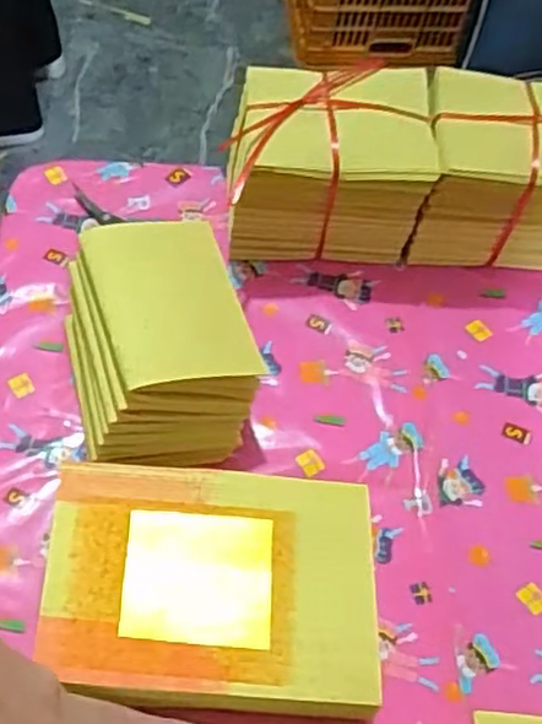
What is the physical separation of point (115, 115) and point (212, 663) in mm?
1630

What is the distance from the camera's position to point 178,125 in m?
1.852

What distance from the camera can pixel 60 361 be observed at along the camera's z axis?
67.2 cm

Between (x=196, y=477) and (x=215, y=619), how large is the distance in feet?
0.337

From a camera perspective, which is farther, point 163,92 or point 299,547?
point 163,92

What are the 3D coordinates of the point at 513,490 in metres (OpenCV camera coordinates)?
(0.195, 0.106, 0.658)

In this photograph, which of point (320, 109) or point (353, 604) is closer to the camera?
point (353, 604)

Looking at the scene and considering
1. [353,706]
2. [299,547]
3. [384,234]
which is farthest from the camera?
[384,234]

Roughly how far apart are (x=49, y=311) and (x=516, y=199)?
16.36 inches

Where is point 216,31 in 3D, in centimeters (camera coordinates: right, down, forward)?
(-14.6, -83.0, 200.6)

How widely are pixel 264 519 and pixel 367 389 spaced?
18.9 centimetres

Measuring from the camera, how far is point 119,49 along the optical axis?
196.4cm

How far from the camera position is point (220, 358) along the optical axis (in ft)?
1.825

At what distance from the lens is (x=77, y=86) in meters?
1.856

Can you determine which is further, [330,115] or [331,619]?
[330,115]

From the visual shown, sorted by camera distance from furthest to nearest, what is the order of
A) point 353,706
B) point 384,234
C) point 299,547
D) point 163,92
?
1. point 163,92
2. point 384,234
3. point 299,547
4. point 353,706

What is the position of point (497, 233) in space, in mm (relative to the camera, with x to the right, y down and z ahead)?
(195, -111, 720)

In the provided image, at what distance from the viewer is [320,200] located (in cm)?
68.2

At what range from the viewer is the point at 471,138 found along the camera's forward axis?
2.244 feet

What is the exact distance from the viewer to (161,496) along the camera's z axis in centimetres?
55.8

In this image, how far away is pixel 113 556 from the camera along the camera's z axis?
0.534m

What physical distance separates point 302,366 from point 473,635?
0.846 feet

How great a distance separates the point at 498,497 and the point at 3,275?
486 millimetres
